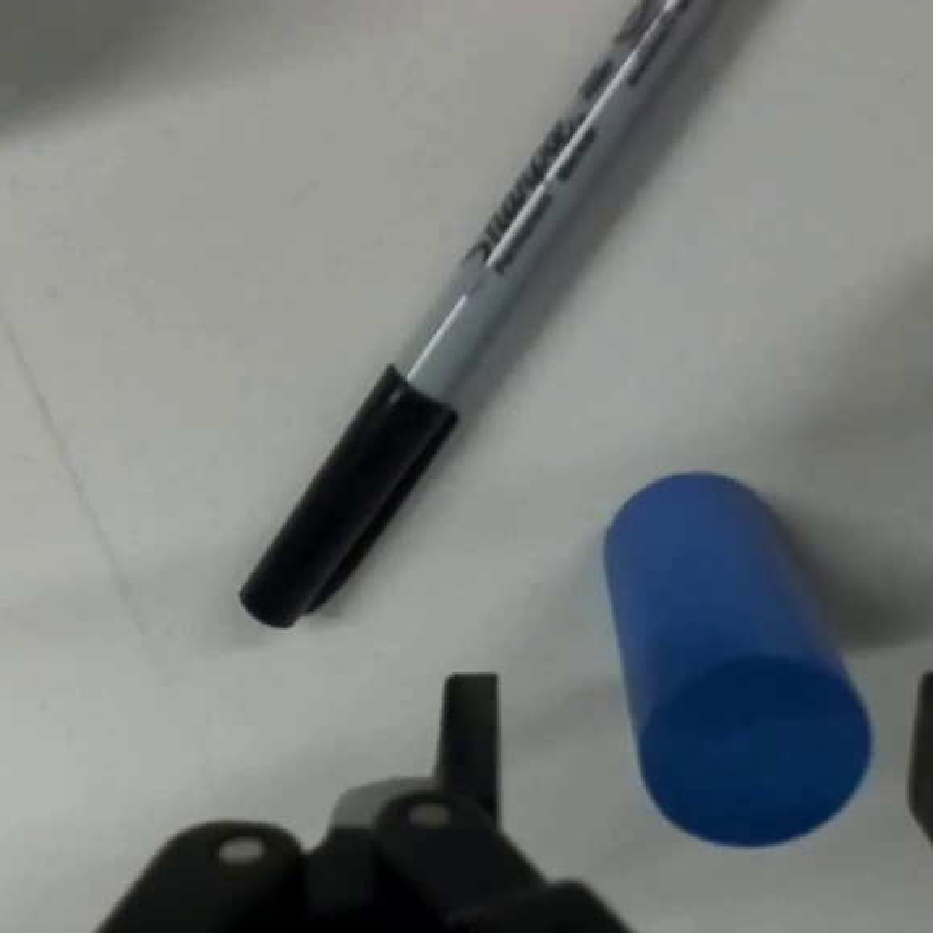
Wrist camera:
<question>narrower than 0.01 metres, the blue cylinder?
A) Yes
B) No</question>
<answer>B</answer>
